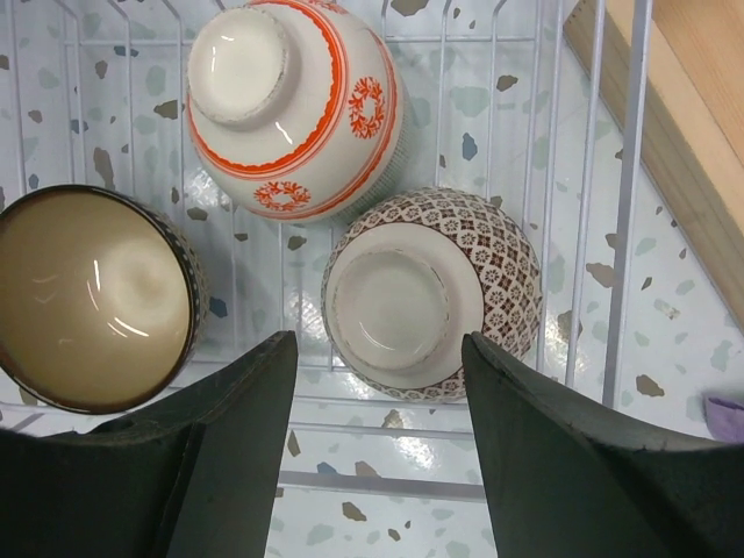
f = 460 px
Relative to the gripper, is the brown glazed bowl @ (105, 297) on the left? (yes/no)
yes
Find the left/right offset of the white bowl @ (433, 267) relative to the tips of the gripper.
Lining my fingers up with the white bowl @ (433, 267) takes a sideways move of 0.9 inches to the right.
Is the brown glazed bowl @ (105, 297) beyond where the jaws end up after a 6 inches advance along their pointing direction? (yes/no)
no
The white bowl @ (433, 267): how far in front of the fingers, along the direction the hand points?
In the gripper's forward direction, the gap from the tips to the white bowl @ (433, 267) measures 1.7 inches.
